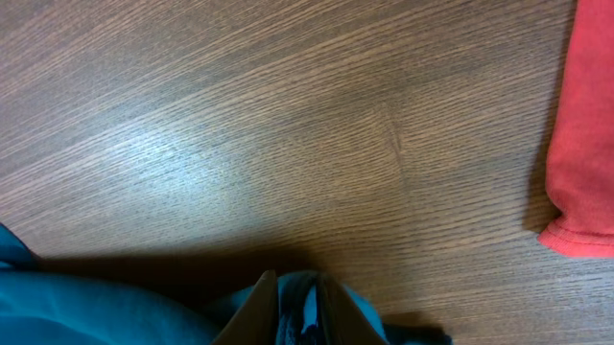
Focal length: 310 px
[request] Suppose someone pokes the red cloth at pixel x=578, y=235 so it slides left in the picture; does it go away from the centre or toward the centre of the frame?
A. toward the centre
B. away from the centre
[reply] A
[request] Would the NumPy slice img[:, img.shape[1] // 2:] include the part of the red cloth at pixel x=578, y=235?
A. yes
B. no
[reply] A
[request] Which side edge of the image, right or left, would the blue fabric at pixel x=60, y=310 reach if pushed sideways along the longest route out?
A. left
B. right
[reply] B
[request] If the camera pans right, will the blue fabric at pixel x=60, y=310 drift toward the middle of the frame?
A. no
B. yes
[reply] A
